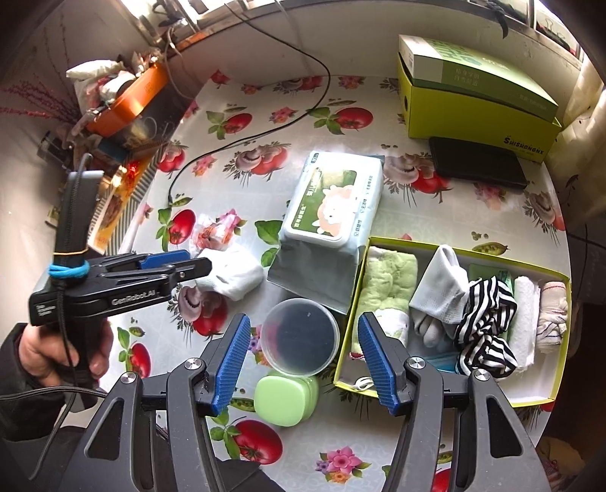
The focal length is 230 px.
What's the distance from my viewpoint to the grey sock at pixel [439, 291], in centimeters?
17.6cm
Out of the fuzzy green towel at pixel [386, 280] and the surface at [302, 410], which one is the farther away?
the fuzzy green towel at pixel [386, 280]
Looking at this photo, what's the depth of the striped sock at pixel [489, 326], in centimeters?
15.7cm
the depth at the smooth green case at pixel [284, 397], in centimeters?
17.5cm
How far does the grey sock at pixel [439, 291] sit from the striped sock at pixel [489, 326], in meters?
0.065m
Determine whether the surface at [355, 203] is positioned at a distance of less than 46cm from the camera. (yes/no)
yes
